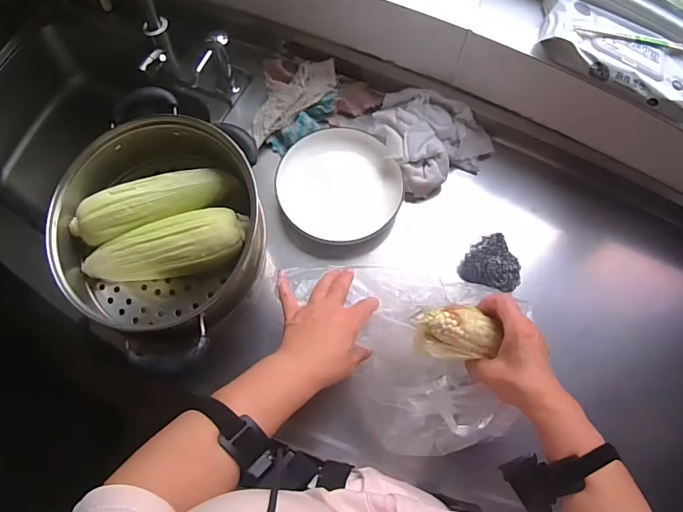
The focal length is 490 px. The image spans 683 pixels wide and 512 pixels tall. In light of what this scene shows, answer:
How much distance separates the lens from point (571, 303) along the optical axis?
749 millimetres

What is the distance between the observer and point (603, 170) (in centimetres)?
70.0

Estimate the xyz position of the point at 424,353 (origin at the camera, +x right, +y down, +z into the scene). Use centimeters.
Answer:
(8.2, 9.9, 48.1)

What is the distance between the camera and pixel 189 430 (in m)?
0.353

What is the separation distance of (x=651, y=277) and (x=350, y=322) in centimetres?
54.2

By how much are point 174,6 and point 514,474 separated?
2.852 ft

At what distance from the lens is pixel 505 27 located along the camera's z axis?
0.590m

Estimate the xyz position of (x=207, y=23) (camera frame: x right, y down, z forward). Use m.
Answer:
(-0.243, -0.393, 0.753)

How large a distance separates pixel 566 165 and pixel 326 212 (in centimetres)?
40.0

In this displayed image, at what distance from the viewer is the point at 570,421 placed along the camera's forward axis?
0.401 m

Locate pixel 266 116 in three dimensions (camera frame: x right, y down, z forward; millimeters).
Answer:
(-115, -204, 696)

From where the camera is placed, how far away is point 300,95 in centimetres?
69.7

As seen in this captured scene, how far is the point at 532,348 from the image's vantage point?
1.469 feet

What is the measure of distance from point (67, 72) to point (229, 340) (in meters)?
0.795

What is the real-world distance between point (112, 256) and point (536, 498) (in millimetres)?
498

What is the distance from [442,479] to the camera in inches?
24.74

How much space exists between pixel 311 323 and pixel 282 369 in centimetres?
7.4

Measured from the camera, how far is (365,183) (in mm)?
674
